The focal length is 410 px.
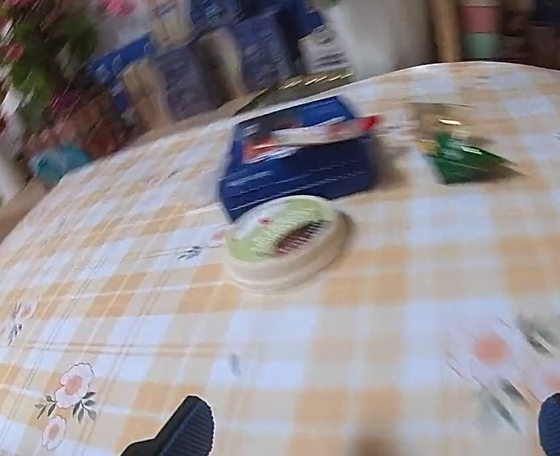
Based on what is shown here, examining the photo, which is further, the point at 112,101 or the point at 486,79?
the point at 112,101

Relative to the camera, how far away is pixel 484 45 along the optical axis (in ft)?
1.684

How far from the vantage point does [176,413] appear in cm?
9.9

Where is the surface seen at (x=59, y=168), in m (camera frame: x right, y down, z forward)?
(-0.518, -0.152, 0.844)

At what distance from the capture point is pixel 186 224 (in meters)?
0.375

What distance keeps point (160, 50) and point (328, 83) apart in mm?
401

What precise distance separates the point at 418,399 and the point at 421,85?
0.456m

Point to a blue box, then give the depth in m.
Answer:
(297, 160), 0.309 m

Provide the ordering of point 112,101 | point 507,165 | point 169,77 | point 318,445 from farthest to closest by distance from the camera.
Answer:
point 112,101 → point 169,77 → point 507,165 → point 318,445

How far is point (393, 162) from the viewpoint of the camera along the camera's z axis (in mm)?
345

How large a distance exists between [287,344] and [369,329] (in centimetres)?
4.6

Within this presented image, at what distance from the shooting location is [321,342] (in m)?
0.208

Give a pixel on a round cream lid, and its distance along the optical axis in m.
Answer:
(286, 243), 0.261 m

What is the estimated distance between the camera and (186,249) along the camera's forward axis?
0.337 metres

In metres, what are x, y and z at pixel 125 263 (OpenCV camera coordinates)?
(-0.144, 0.028, 0.359)

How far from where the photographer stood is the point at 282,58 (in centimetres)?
80.2

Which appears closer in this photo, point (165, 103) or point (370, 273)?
point (370, 273)

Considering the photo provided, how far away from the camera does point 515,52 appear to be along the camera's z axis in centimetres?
53.6

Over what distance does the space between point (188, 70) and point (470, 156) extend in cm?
69.6

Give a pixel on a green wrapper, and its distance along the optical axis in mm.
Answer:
(466, 157), 279 mm
